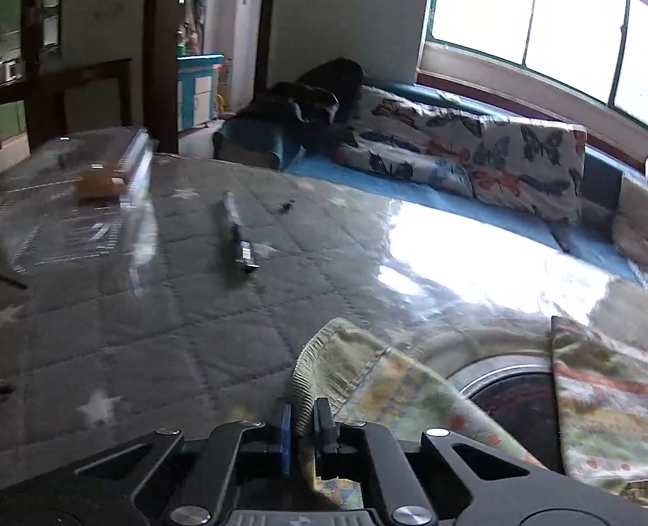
Prompt: Report the depth value at the point at <350, 34>. In feet, please. Round it. Tell me briefly.
Response: Around 6 feet.

Prompt: Say whether the point at <295, 235> sits closer to the lens than the point at <286, 66> does.
Response: Yes

Prompt: What's the camera depth reading for the point at <133, 93>, in feet? Round it. Answer in a sentence.
Response: I'd say 7 feet.

Prompt: The point at <473, 38> or the point at <200, 118>: which one is farther away from the camera? Tell me briefly.
Response: Probably the point at <200, 118>.

Prompt: Calculate the distance from the point at <133, 93> to the point at <350, 34>. In feet, please. Round it. Tell me briefly.
Response: About 5 feet apart.

Prompt: how about the point at <86, 353>, is it farther than 1.2 feet from the camera
Response: No

